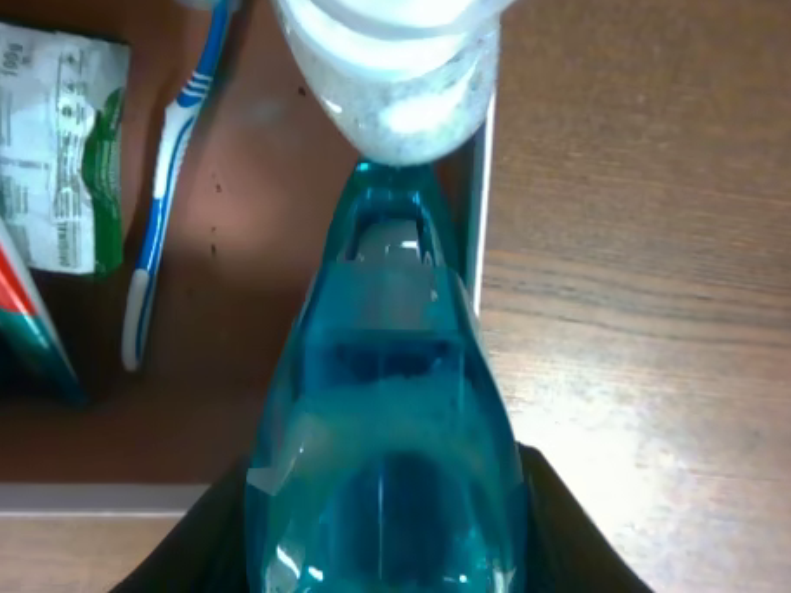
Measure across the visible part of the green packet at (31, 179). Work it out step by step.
Physical size: about 8.3 cm
Edges: (29, 263), (37, 29)
Size in the image = sqrt((37 - 29)^2 + (263 - 29)^2) = 234 px
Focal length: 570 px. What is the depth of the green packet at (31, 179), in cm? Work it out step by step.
Depth = focal length * physical size / size in the image = 570 * 8.3 / 234 = 20.2 cm
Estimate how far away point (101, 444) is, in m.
0.210
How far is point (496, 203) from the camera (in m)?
0.240
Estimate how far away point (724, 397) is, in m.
0.273
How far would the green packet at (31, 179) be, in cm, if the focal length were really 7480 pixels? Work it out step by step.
Depth = focal length * physical size / size in the image = 7480 * 8.3 / 234 = 265.3 cm
